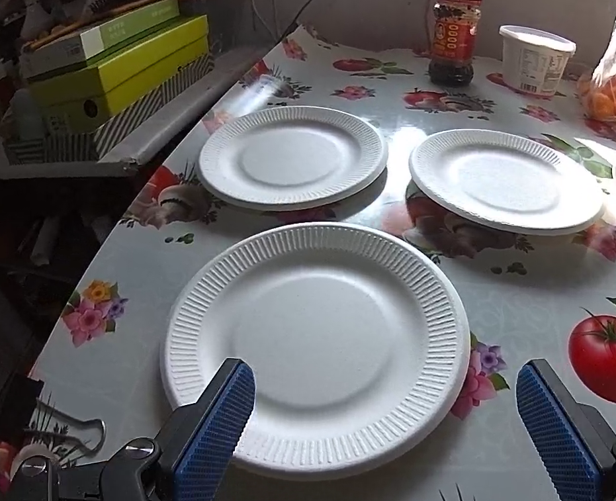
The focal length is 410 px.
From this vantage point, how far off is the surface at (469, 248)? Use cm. Approx. 27.3 cm.
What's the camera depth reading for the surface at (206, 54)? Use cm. Approx. 62.9 cm.
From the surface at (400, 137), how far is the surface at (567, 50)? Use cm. Approx. 30.7 cm.
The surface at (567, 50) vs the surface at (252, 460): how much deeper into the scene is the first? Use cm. Approx. 26.3 cm.
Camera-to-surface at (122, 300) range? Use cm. Approx. 27.0 cm.
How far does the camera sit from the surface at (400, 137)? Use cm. Approx. 39.9 cm.
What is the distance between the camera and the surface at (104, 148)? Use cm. Approx. 45.0 cm.
